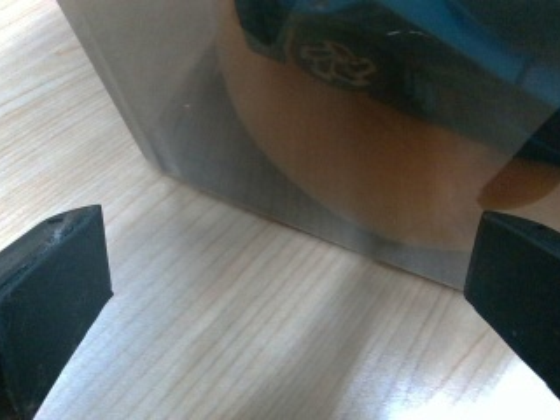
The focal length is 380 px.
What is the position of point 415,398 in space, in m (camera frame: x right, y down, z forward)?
(0.046, 0.064, 0.132)

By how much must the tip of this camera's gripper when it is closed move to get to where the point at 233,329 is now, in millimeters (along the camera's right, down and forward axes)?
(-18, 36, 22)

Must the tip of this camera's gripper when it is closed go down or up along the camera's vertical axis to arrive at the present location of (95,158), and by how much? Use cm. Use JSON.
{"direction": "up", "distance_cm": 3.1}

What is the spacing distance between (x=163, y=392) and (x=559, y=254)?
0.381 ft

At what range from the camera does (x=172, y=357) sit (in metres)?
0.129

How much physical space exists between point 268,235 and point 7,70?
0.523 feet

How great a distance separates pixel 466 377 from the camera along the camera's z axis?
13.7 cm

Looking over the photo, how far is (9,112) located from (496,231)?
0.201m

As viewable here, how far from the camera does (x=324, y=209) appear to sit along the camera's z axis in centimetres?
13.9

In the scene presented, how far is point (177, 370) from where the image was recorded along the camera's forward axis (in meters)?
0.128

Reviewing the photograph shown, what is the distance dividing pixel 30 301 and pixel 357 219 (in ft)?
0.336

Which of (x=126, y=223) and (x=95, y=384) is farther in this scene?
(x=126, y=223)

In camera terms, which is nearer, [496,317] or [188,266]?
[496,317]

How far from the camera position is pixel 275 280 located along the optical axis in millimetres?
146

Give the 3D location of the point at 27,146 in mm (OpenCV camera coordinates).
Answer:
(-115, -29, 163)

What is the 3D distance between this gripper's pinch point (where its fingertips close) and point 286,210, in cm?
3.5

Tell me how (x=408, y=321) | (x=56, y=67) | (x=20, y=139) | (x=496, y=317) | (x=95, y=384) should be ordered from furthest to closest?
1. (x=56, y=67)
2. (x=20, y=139)
3. (x=408, y=321)
4. (x=95, y=384)
5. (x=496, y=317)

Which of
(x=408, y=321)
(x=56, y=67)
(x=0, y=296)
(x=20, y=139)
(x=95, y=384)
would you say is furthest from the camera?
(x=56, y=67)

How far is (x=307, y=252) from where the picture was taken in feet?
0.501

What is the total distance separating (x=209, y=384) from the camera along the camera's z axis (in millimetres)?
127

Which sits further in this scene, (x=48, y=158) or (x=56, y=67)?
(x=56, y=67)

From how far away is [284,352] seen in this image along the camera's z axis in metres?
0.134

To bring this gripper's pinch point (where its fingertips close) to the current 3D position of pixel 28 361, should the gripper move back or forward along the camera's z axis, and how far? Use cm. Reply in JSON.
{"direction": "back", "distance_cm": 5.1}

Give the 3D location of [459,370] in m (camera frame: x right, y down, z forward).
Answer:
(0.063, 0.056, 0.138)

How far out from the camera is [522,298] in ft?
0.266

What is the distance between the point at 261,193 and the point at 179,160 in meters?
0.035

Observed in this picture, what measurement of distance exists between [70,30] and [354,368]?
0.220 m
